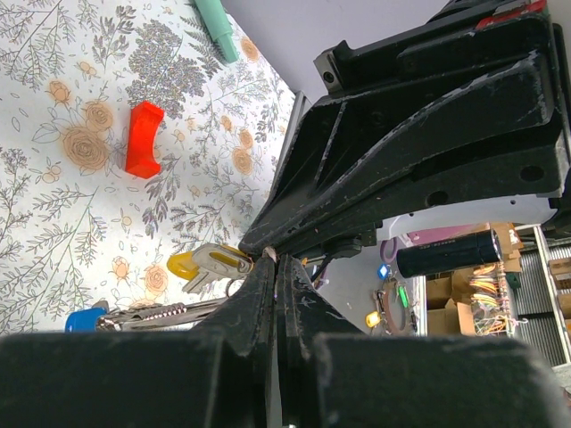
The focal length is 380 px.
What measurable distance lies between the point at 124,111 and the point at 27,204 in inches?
5.73

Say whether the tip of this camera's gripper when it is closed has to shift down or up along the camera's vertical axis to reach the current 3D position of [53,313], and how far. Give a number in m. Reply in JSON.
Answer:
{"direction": "down", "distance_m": 0.058}

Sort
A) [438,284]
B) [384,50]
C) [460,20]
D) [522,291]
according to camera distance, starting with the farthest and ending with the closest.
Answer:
[522,291], [438,284], [384,50], [460,20]

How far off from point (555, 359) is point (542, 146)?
3925 millimetres

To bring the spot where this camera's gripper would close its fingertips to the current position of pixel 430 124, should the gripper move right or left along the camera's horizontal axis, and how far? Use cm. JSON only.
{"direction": "right", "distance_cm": 5.2}

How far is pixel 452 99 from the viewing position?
12.7 centimetres

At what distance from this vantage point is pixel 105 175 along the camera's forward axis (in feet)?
1.21

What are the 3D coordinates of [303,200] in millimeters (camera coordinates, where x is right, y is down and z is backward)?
(8, -6, -159)

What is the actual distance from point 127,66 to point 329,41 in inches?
14.21

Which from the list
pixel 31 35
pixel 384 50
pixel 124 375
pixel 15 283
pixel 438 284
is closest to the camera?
pixel 124 375

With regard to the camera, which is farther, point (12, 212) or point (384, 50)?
point (12, 212)

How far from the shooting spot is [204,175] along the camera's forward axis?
0.47m

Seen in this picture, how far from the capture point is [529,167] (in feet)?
0.45

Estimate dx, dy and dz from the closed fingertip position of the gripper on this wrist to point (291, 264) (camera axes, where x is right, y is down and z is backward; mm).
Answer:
(4, -3, 20)

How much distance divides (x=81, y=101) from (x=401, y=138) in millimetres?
343

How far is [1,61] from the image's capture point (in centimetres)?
32.1

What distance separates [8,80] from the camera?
0.32 m

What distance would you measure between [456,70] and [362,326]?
600mm

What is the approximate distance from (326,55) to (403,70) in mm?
40

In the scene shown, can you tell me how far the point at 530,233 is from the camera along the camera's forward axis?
3833mm

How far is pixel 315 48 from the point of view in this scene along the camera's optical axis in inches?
26.09

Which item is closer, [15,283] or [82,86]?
[15,283]

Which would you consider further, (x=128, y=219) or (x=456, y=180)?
(x=128, y=219)

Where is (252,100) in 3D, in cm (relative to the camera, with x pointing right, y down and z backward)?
(-5.2, -17.6, -59.7)

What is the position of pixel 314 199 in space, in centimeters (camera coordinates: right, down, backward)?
(1.2, -0.6, -15.5)

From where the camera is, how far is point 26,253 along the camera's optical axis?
29.7cm

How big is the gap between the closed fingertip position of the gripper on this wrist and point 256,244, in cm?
1.4
